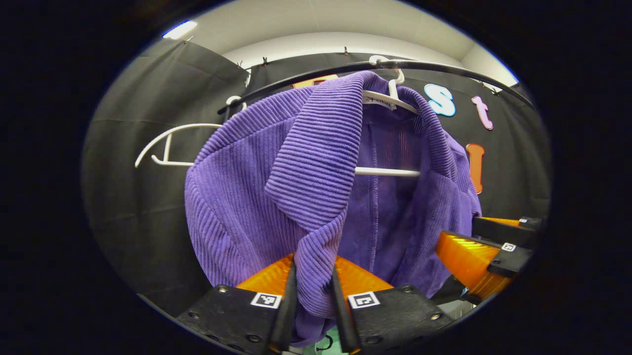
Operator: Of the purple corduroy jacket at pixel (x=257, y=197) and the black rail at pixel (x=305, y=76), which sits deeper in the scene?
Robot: The black rail
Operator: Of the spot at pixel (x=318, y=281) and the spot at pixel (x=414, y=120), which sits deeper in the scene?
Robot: The spot at pixel (x=414, y=120)
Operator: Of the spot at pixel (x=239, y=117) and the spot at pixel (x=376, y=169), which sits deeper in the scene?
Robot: The spot at pixel (x=376, y=169)
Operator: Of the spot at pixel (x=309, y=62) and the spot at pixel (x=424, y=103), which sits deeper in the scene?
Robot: The spot at pixel (x=309, y=62)
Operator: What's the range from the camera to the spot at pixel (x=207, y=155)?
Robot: ~10 centimetres
